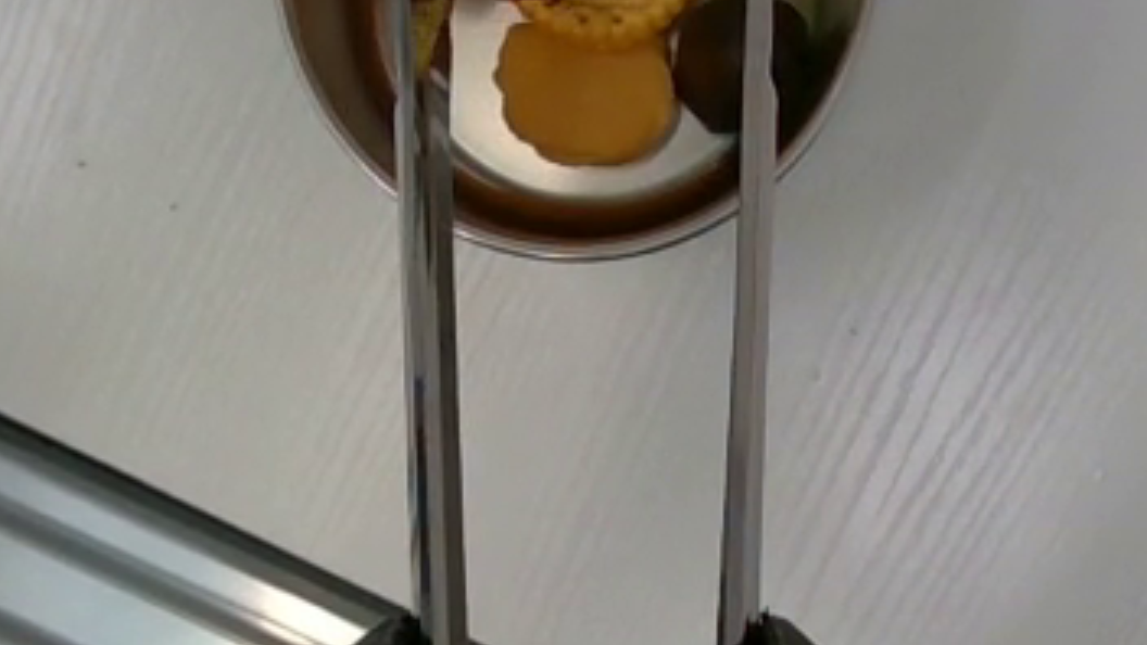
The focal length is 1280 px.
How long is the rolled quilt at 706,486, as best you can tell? This photo doesn't show any rolled quilt.
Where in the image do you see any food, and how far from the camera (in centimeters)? 588,92, 29.0 cm
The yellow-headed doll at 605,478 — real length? There isn't a yellow-headed doll in this view.
